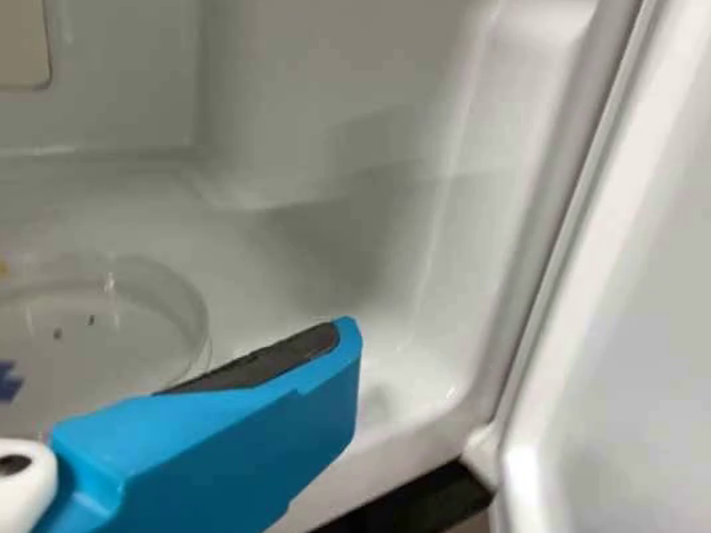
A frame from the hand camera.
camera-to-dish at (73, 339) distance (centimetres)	20.5
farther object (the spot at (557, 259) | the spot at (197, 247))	spot at (197, 247)
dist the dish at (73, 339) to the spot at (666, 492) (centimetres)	18.2
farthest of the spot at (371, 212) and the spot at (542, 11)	spot at (371, 212)
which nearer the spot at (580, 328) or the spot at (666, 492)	spot at (666, 492)
